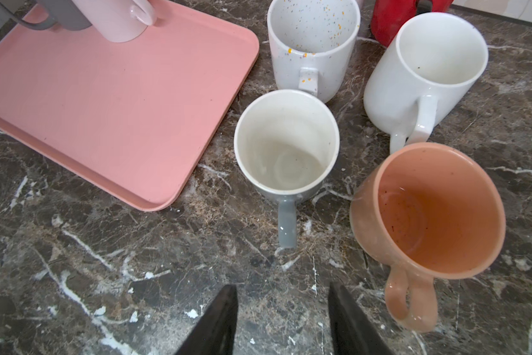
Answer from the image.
Prompt: If the next step is backing off from the orange mug at column 431, row 211, which way, right or left in the camera image, should the gripper head?
Response: left

Prompt: If this photo were flipped left to right, would the speckled mug at column 311, row 32 appear to the right or left of the orange mug at column 431, row 211?
Response: right

Prompt: If you rotated this photo by 180 degrees, would the speckled mug at column 311, row 32 be the lower of the two, compared with the orange mug at column 431, row 211?
Response: yes

